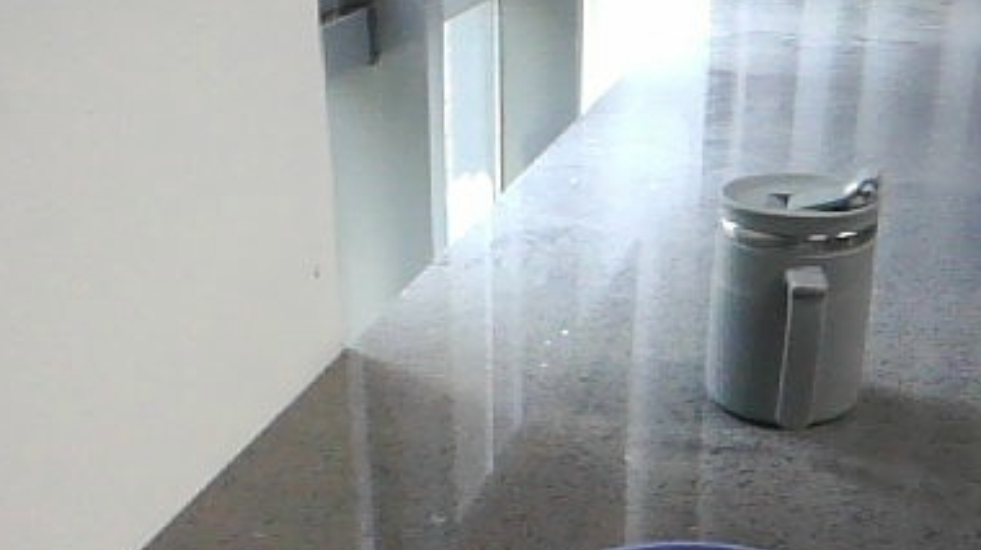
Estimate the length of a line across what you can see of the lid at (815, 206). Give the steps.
Actual size ≈ 7.7 cm
Edges: (724, 206), (876, 206)
Size in pixels = 876 - 724 = 152 px
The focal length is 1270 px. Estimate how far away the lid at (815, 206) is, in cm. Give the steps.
Depth = focal length · actual size / size in pixels = 1270 · 7.7 / 152 = 64.3 cm
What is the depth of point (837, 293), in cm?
66.8
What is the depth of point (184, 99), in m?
0.580
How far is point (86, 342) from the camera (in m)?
0.532
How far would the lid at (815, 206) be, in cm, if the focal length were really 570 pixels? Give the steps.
Depth = focal length · actual size / size in pixels = 570 · 7.7 / 152 = 28.9 cm
